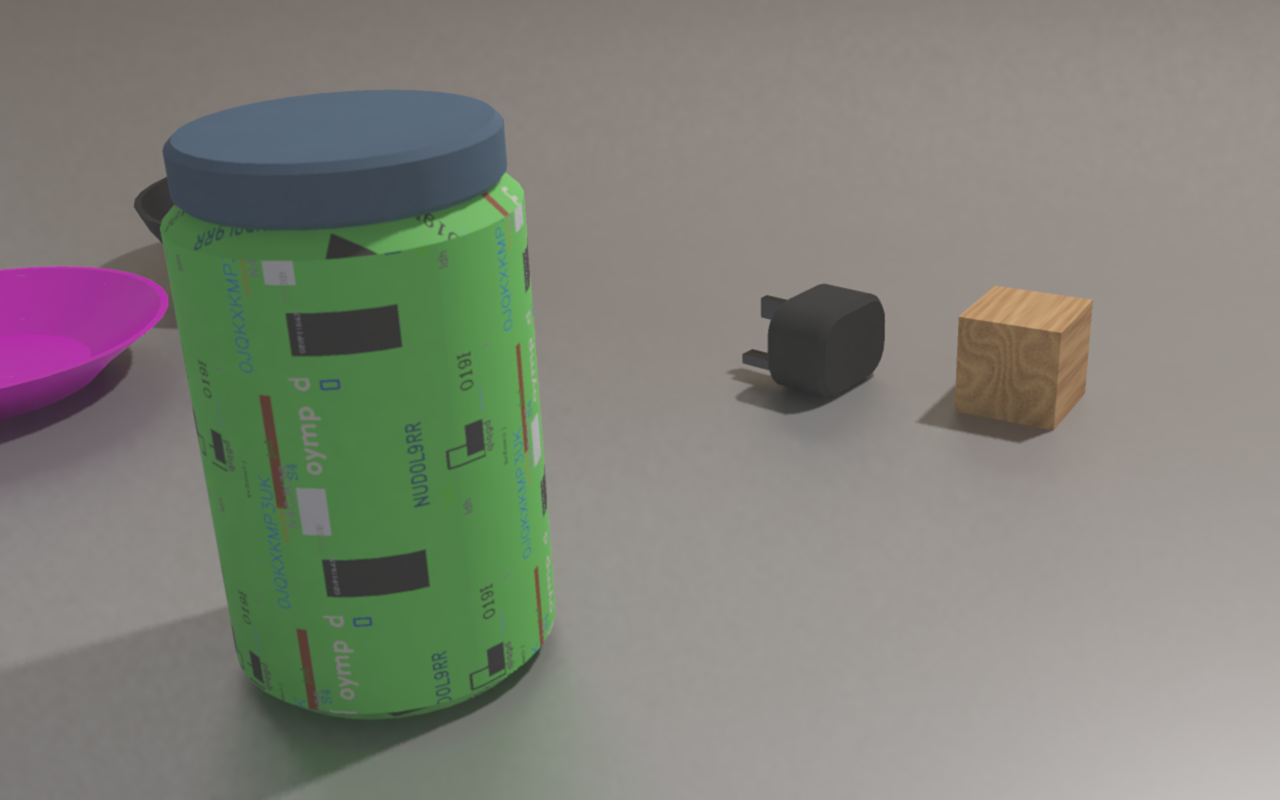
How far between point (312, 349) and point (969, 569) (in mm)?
205

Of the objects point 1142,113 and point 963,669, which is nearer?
point 963,669

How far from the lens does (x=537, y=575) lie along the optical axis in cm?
38.1

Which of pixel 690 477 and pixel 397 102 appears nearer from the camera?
pixel 397 102

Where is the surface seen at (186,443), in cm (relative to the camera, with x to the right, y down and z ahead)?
(-16.3, 1.6, 53.0)

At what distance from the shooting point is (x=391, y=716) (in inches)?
14.51

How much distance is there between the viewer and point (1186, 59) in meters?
1.082

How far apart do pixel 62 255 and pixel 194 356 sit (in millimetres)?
454

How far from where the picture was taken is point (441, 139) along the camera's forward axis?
32.8 centimetres

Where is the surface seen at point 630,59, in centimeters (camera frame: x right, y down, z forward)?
(-0.8, -27.2, 117.5)

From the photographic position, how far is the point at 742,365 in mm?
576

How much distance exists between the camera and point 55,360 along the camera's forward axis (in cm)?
60.2

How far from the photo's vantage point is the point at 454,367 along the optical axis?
1.106ft

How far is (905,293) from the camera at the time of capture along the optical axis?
64.4 centimetres

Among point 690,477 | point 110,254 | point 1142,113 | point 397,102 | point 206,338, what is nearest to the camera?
point 206,338

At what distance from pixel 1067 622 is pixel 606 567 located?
0.132m

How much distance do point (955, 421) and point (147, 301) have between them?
334 millimetres
